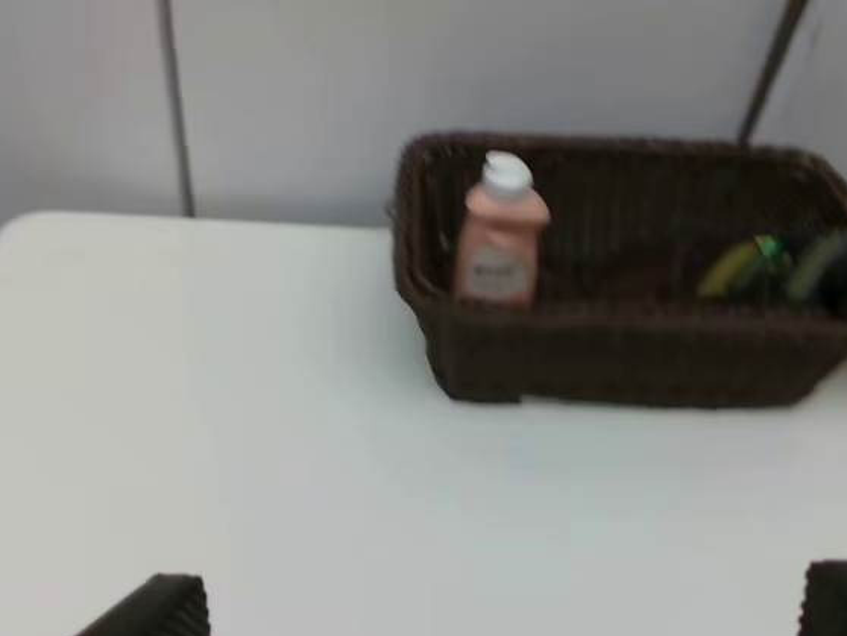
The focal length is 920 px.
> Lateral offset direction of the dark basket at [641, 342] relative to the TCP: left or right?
It's right for the dark basket at [641, 342].
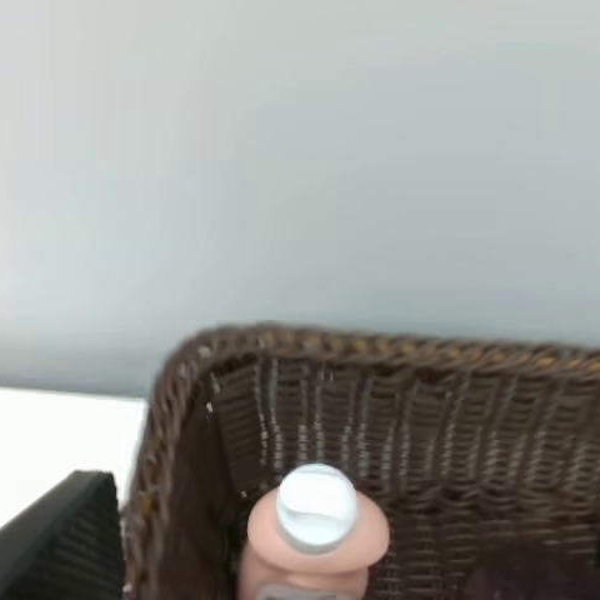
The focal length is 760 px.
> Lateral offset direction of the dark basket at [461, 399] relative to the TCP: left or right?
It's right for the dark basket at [461, 399].
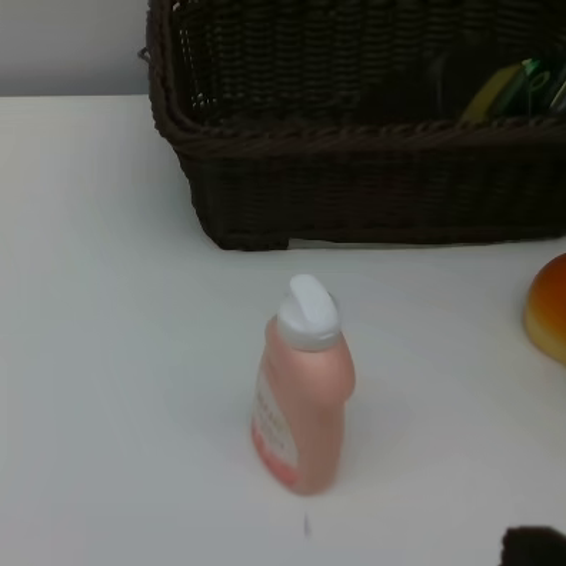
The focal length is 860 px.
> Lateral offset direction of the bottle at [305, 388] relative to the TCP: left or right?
It's right for the bottle at [305, 388].
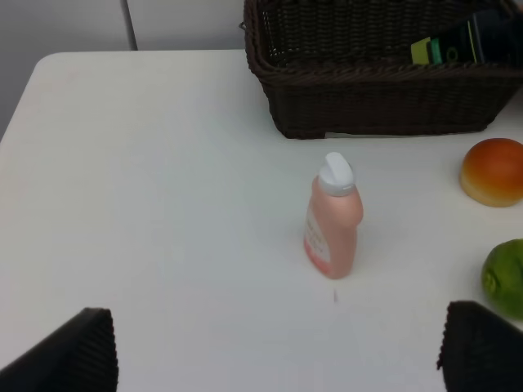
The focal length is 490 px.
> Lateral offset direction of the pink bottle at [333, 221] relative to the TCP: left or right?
It's right for the pink bottle at [333, 221].
